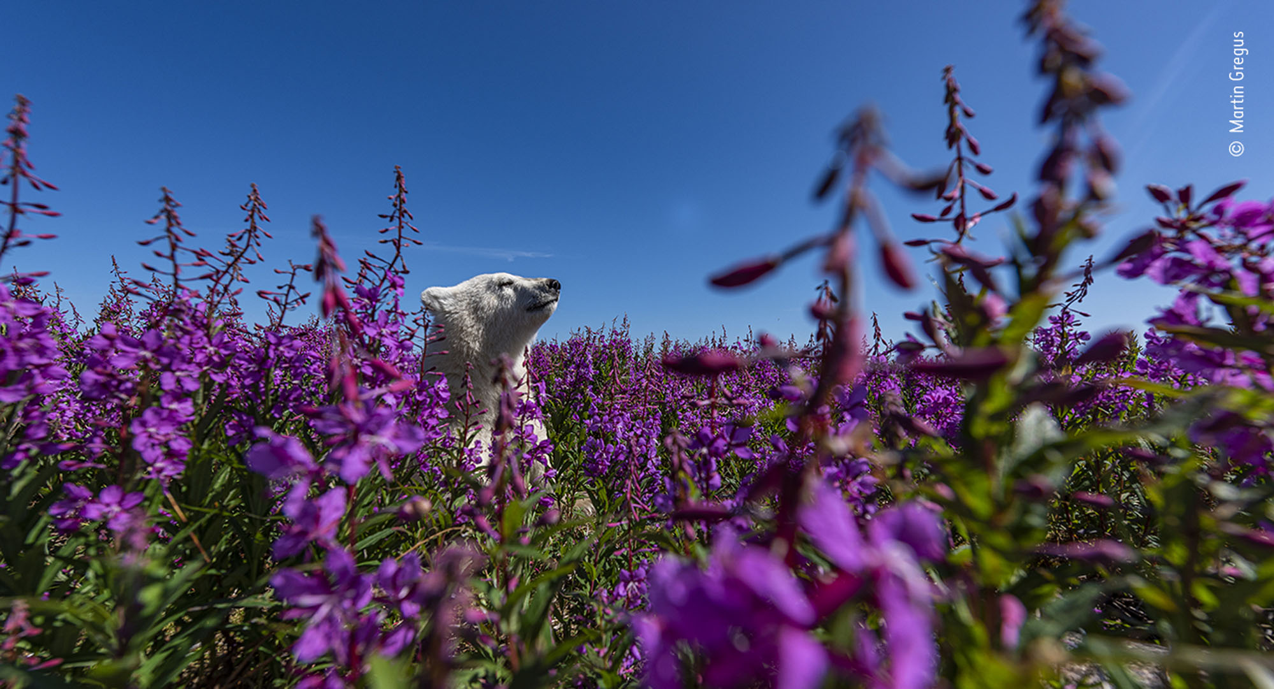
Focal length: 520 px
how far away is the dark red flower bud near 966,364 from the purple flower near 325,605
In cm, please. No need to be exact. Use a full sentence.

The distance of the purple flower near 325,605 from the dark red flower bud near 966,364 is about 16 centimetres.

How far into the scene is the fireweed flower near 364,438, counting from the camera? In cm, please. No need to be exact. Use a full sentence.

The z-distance from the camera to the fireweed flower near 364,438 is 14 centimetres.

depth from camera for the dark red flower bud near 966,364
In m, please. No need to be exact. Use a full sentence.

The dark red flower bud near 966,364 has a depth from the camera of 0.09 metres.

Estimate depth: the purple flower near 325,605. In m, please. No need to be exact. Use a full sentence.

The purple flower near 325,605 sits 0.13 metres from the camera.

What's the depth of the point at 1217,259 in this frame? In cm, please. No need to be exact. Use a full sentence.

The camera is separated from the point at 1217,259 by 17 centimetres.

